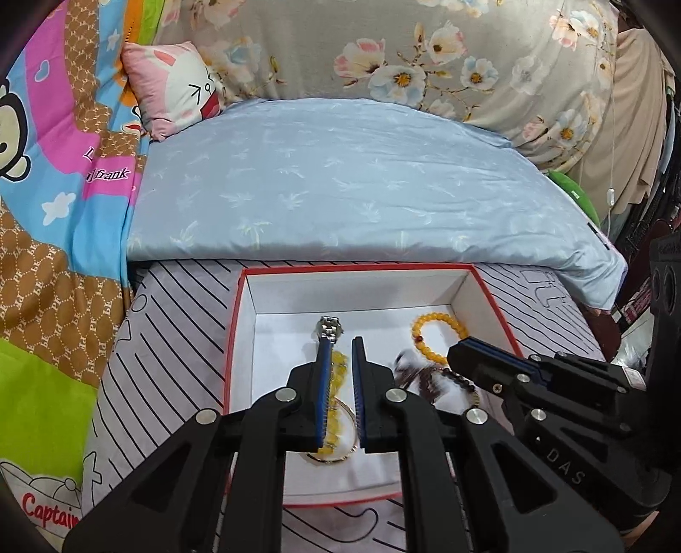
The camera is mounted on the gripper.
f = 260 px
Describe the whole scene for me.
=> A black gripper reaches over an open white box with red edges, which holds a few pieces of jewelry and other small accessories. The box sits on a striped sheet, with a pale blue quilt and floral fabric behind it. A colorful cartoon-print fabric hangs on the left, next to a pink cushion.
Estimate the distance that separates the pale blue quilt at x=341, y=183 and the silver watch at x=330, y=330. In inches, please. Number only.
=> 10.2
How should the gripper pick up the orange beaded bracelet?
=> Pinch the beads gently and lift slowly.
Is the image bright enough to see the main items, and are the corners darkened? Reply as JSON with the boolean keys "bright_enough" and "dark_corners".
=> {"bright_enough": true, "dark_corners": true}
